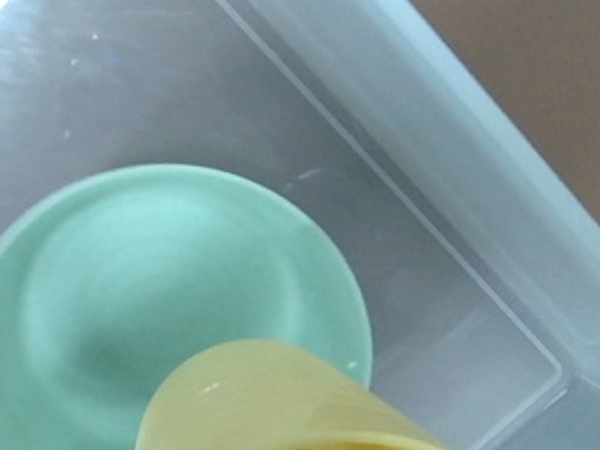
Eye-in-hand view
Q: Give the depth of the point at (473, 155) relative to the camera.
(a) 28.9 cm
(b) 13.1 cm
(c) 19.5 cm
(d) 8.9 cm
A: c
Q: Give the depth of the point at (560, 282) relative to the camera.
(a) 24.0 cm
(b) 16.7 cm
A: a
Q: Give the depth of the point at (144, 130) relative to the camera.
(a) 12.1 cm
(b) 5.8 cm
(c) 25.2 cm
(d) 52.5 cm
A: c
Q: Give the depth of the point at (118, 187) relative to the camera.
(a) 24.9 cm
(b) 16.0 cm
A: a
